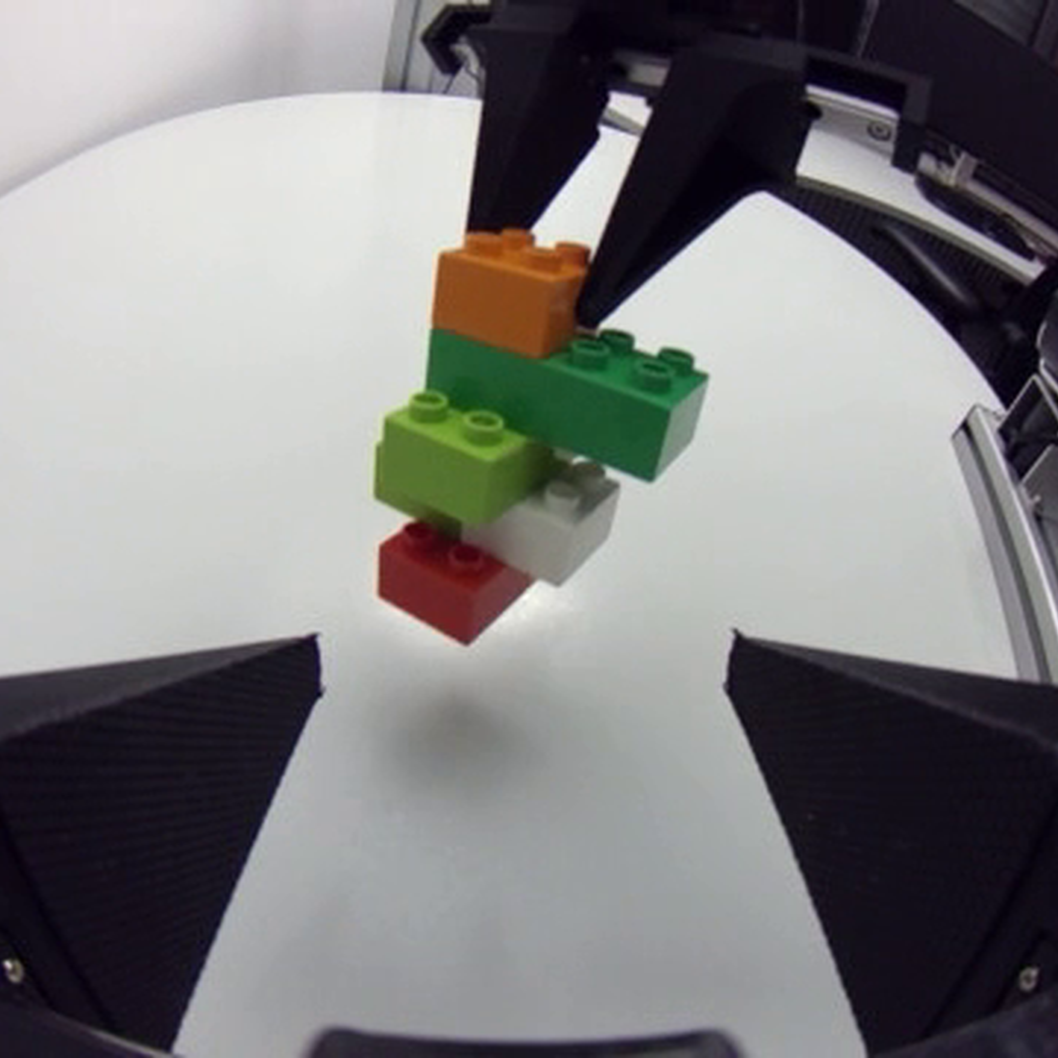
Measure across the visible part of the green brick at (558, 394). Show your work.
True size ~ 2.4 cm
Opposite edges: (544, 439), (577, 339)
Size in pixels = sqrt((577 - 544)**2 + (439 - 339)**2) = 105 px
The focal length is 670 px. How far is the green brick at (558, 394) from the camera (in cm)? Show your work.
Depth = focal length * true size / size in pixels = 670 * 2.4 / 105 = 15.3 cm
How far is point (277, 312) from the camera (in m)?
0.386
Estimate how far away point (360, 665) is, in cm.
24.2
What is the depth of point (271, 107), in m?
0.689
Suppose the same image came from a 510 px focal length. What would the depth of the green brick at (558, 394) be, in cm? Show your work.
Depth = focal length * true size / size in pixels = 510 * 2.4 / 105 = 11.7 cm
